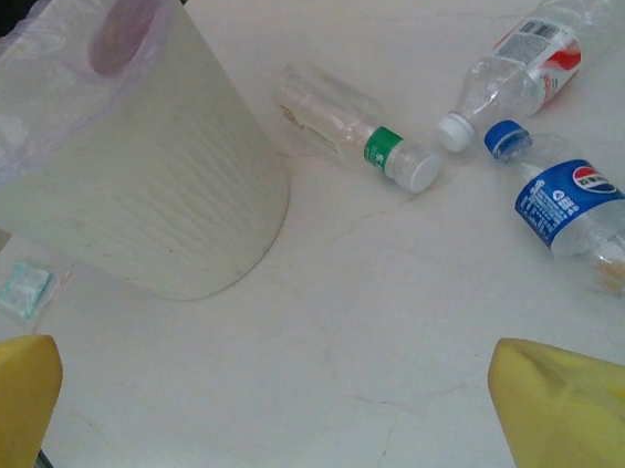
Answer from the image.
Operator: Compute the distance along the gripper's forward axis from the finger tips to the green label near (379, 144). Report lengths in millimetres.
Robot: Looks like 308 millimetres.
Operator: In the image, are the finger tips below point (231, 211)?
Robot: Yes.
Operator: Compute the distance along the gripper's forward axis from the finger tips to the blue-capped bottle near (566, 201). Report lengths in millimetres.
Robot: Looks like 191 millimetres.
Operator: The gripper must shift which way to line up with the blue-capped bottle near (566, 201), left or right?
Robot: Going by the photo, right.
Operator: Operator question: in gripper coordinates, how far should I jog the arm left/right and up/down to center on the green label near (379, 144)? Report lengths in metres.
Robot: The sideways and vertical offset from the gripper's axis to the green label near (379, 144) is 0.096 metres to the right and 0.058 metres down.
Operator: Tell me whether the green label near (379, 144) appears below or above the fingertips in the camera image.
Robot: The green label near (379, 144) appears above the fingertips in the camera image.
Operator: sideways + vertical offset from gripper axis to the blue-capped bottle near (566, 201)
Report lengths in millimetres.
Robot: It's 196 millimetres to the right and 57 millimetres down in the gripper's frame.
